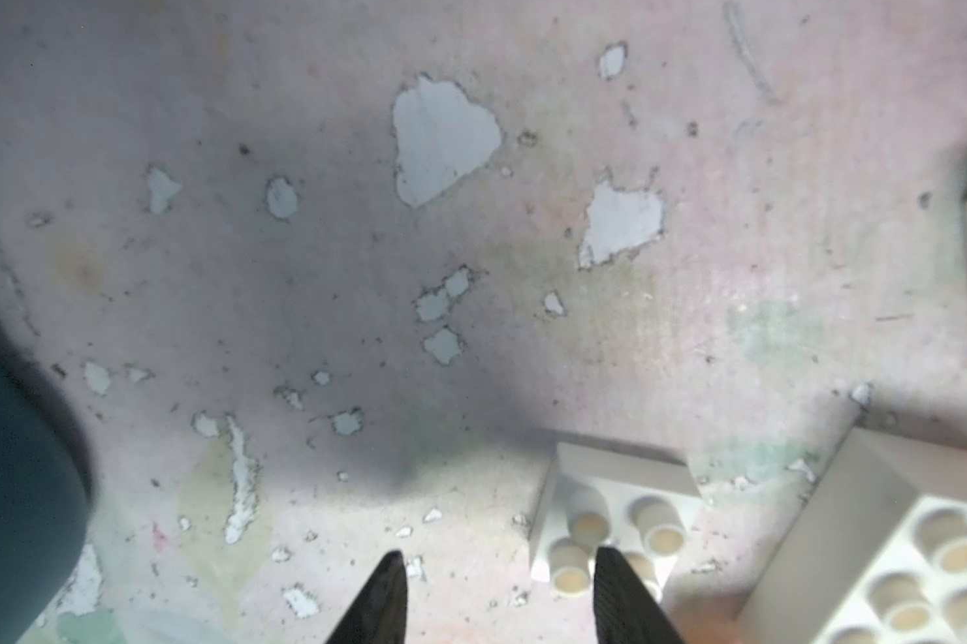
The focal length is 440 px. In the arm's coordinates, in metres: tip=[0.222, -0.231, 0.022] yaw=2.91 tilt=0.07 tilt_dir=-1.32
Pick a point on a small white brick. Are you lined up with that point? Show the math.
Small white brick: pixel (634, 496)
Spot straight below the gripper: (496, 508)
Gap right in the image: about 0.030 m
Gap up in the image: about 0.013 m
Image right, in the arm's axes = (cos(yaw), sin(yaw)) = (cos(2.91), sin(2.91)) = (-0.973, 0.230)
Image up, in the arm's axes = (-sin(yaw), cos(yaw)) = (-0.230, -0.973)
Move = gap right * image right + gap up * image up = 0.030 * (-0.973, 0.230) + 0.013 * (-0.230, -0.973) = (-0.032, -0.006) m
Goal = tip + move = (0.222, -0.231) + (-0.032, -0.006) = (0.190, -0.237) m
Length of the move = sqrt((-0.032)^2 + (-0.006)^2) = 0.033 m
Lined up (within 0.02 m)? 0.033 >= 0.02, so no
